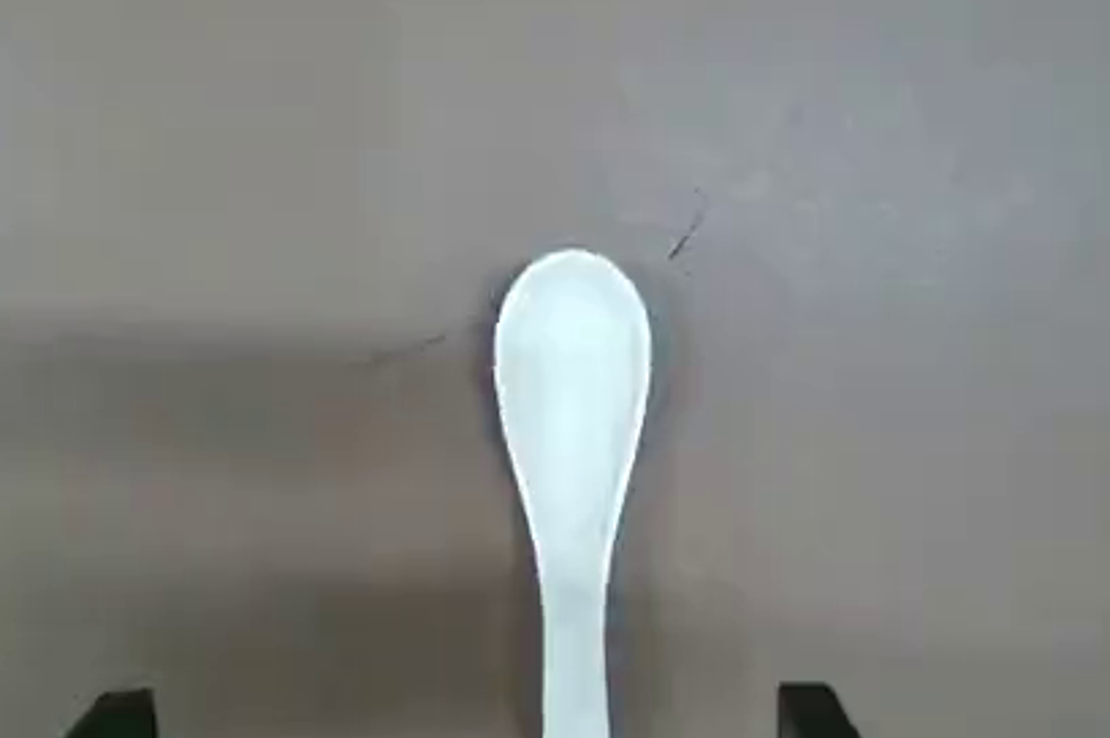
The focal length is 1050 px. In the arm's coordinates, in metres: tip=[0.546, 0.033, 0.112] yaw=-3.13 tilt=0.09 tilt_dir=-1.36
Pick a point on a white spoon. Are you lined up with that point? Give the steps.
White spoon: at (571, 329)
Where the gripper would land: (510, 541)
Error right in the image ≈ 0.015 m
Error up in the image ≈ 0.052 m
Image right, in the arm's axes = (cos(yaw), sin(yaw)) = (cos(-3.13), sin(-3.13)) = (-1.000, -0.012)
Image up, in the arm's axes = (-sin(yaw), cos(yaw)) = (0.012, -1.000)
Move = error right × image right + error up × image up = 0.015 × (-1.000, -0.012) + 0.052 × (0.012, -1.000) = (-0.014, -0.052) m
Target = tip + move = (0.546, 0.033) + (-0.014, -0.052) = (0.532, -0.019) m
Length of the move = √((-0.014)² + (-0.052)²) = 0.054 m
Lined up (within 0.02 m)? 0.054 ≥ 0.02, so no
